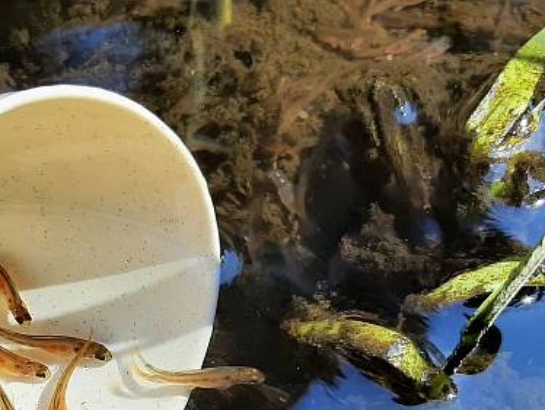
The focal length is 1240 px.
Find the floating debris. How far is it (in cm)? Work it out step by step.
Location: (376, 355)
Edge pixels: (292, 318), (455, 394)
Apparent span = sqrt((455 - 292)^2 + (394 - 318)^2) = 180 px
True span: about 5.0 cm
Distance = focal length * true span / apparent span = 1240 * 5.0 / 180 = 34.4 cm
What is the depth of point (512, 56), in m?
0.39
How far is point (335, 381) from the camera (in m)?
0.35
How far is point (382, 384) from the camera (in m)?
0.35
